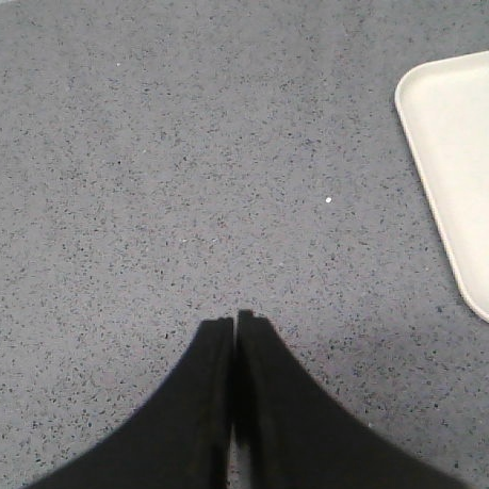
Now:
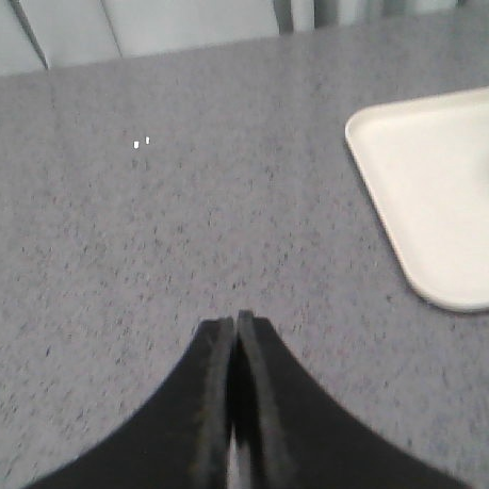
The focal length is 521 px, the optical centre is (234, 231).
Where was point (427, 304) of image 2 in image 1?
[479, 319]
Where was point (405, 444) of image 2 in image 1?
[454, 467]
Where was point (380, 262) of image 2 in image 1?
[431, 266]
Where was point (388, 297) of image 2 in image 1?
[438, 309]
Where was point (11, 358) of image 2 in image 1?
[78, 372]
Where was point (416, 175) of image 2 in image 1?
[470, 153]
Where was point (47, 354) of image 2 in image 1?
[111, 368]
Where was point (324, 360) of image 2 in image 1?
[377, 379]
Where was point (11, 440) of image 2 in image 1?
hidden
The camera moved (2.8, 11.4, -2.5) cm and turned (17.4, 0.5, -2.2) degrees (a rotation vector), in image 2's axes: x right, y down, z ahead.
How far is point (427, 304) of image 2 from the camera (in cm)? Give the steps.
Same point in image 1: (479, 319)
Lens distortion: small
Without the rotation = (479, 319) rotated by (-17.4, -0.5, 2.2) degrees = (493, 506)
Shift in y = 506 − 304 = 202 px
Pixels from centre = 506 − 231 = 275 px
Depth = (focal length × move down − pixels from centre × move ahead) ÷ shift = (521 × 11.4 − 275 × (-2.5)) ÷ 202 = (5939.4 − (-687.5)) ÷ 202 = 6626.9 ÷ 202 = 32.8 cm
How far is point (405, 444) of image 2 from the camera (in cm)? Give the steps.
Same point in image 1: (454, 467)
Lens distortion: small
Without the rotation = (454, 467) rotated by (-17.4, -0.5, 2.2) degrees = (482, 706)
Shift in y = 706 − 444 = 262 px
Pixels from centre = 706 − 231 = 475 px
Depth = (focal length × move down − pixels from centre × move ahead) ÷ shift = (521 × 11.4 − 475 × (-2.5)) ÷ 262 = (5939.4 − (-1187.5)) ÷ 262 = 7126.9 ÷ 262 = 27.2 cm
